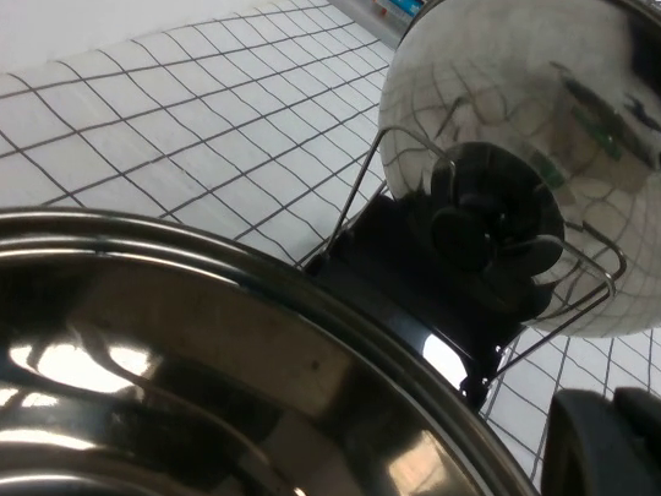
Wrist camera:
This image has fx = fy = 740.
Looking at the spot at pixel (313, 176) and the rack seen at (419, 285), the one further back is the spot at pixel (313, 176).
